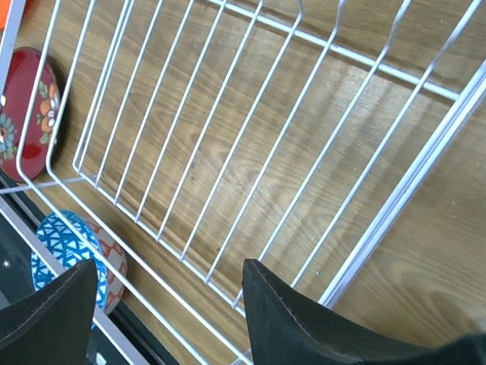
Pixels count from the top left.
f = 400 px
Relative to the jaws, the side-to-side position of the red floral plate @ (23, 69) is 18.6 cm left.
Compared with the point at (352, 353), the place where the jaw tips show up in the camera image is higher.
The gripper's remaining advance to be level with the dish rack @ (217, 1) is 25.6 cm.
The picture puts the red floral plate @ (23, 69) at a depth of 48.2 cm.
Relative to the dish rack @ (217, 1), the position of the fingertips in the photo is lower.
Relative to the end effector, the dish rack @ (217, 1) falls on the right.
